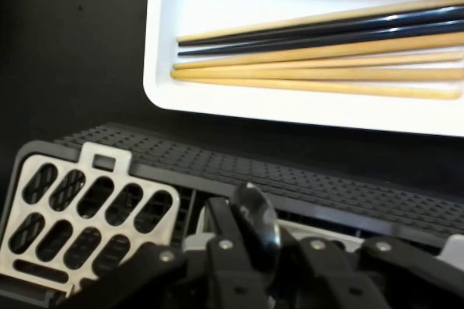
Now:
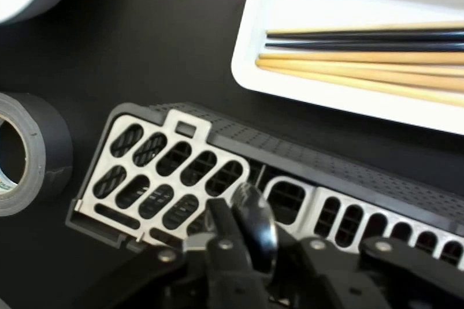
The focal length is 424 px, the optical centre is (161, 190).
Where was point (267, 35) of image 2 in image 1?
[178, 43]
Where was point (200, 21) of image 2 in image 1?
[105, 34]
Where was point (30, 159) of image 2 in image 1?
out of view
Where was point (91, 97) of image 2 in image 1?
[3, 131]
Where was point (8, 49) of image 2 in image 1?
out of view
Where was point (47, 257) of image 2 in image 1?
out of view
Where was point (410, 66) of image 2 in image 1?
[329, 60]
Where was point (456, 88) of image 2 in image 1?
[377, 77]
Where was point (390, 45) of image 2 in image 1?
[306, 41]
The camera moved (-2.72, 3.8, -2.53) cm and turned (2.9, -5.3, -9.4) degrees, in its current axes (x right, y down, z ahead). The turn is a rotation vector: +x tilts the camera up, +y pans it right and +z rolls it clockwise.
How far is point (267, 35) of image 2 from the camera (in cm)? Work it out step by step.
Match in image 1: (178, 43)
Lens distortion: small
With the camera's turn undone = (178, 43) rotated by (-2.9, 5.3, 9.4) degrees = (239, 73)
Disparity in y = 73 - 35 = 38 px
Pixels from centre = 73 - 190 = -117 px
Depth = (focal length * move down - pixels from centre * move ahead) / disparity = (424 * 3.8 - (-117) * (-2.53)) / 38 = (1611.2 - 296.01) / 38 = 1315.19 / 38 = 34.6 cm
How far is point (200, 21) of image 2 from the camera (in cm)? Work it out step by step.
Match in image 1: (105, 34)
Lens distortion: small
With the camera's turn undone = (105, 34) rotated by (-2.9, 5.3, 9.4) degrees = (169, 55)
Disparity in y = 55 - 21 = 34 px
Pixels from centre = 55 - 190 = -135 px
Depth = (focal length * move down - pixels from centre * move ahead) / disparity = (424 * 3.8 - (-135) * (-2.53)) / 34 = (1611.2 - 341.55) / 34 = 1269.65 / 34 = 37.3 cm
